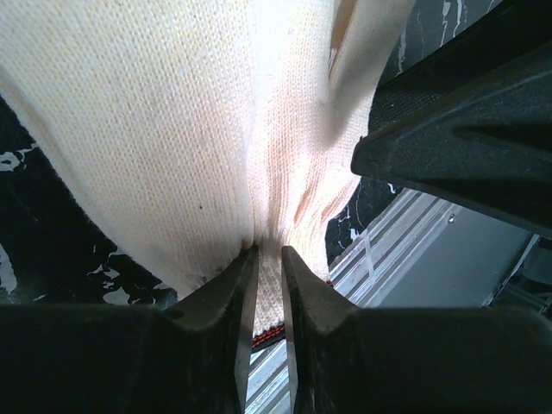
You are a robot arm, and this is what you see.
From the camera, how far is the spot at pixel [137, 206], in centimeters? 10.0
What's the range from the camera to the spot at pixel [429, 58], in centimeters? 14.0
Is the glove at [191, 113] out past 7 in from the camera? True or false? false
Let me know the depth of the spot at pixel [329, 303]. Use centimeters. 8.3
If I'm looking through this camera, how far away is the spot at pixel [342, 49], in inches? 5.0
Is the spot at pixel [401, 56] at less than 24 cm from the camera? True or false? true
